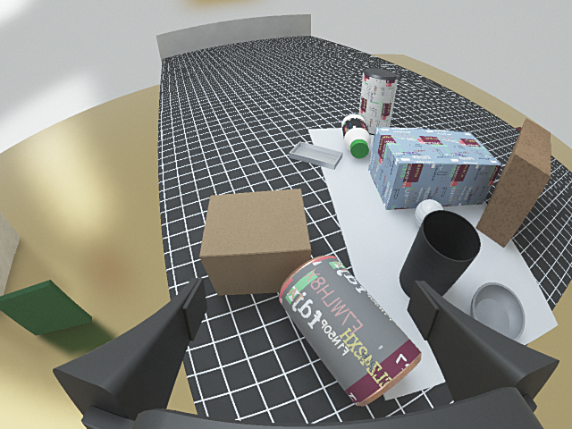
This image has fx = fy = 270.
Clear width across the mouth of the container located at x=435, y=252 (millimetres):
60 millimetres
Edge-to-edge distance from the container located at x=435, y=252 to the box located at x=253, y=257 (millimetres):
99 millimetres
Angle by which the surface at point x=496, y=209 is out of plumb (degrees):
0 degrees
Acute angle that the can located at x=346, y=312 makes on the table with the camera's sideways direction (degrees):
58 degrees
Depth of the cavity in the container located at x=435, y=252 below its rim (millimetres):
75 millimetres
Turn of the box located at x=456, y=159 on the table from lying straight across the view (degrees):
3 degrees
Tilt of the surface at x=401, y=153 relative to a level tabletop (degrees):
0 degrees
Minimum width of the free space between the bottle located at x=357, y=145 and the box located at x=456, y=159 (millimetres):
20 millimetres
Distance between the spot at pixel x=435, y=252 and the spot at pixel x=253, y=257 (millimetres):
156 millimetres
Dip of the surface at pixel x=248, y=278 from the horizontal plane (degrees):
90 degrees
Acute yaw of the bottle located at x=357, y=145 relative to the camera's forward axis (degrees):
7 degrees
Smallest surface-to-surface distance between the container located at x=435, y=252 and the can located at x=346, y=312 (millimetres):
54 millimetres
